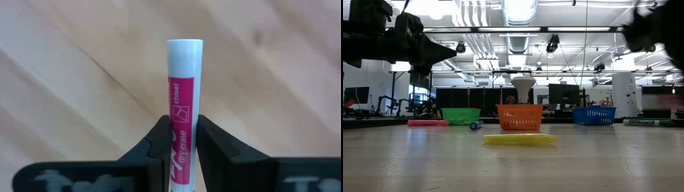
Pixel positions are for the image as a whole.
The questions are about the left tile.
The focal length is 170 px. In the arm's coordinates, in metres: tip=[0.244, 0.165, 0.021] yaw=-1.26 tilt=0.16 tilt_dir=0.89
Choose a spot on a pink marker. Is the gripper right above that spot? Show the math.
Pink marker: pixel (183, 106)
Spot straight below the gripper: (186, 124)
Gap right in the picture ≈ -0.002 m
Gap up in the picture ≈ 0.016 m
Picture right, in the arm's axes = (cos(yaw), sin(yaw)) = (cos(-1.26), sin(-1.26)) = (0.306, -0.952)
Picture up, in the arm's axes = (-sin(yaw), cos(yaw)) = (0.952, 0.306)
Move = gap right × picture right + gap up × picture up = -0.002 × (0.306, -0.952) + 0.016 × (0.952, 0.306) = (0.015, 0.007) m
New position = tip + move = (0.244, 0.165) + (0.015, 0.007) = (0.259, 0.172) m
Distance to move = √(0.015² + 0.007²) = 0.017 m
Lined up (within 0.02 m)? 0.017 < 0.02, so yes
